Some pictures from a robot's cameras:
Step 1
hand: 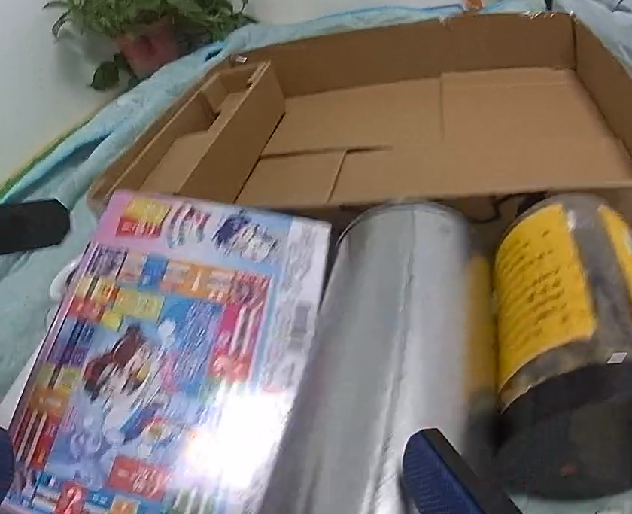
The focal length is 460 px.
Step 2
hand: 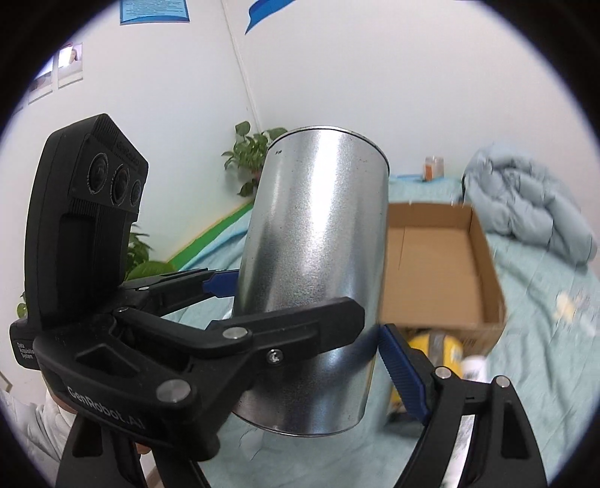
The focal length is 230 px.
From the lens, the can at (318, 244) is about 10.2 centimeters away.
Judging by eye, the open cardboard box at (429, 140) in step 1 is 41.1 centimeters from the camera.
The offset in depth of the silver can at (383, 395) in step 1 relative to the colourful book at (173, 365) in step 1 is -4.2 centimeters.
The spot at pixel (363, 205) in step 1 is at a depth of 24.8 centimeters.
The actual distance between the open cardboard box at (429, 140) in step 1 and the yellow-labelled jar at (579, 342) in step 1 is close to 30.5 centimeters.
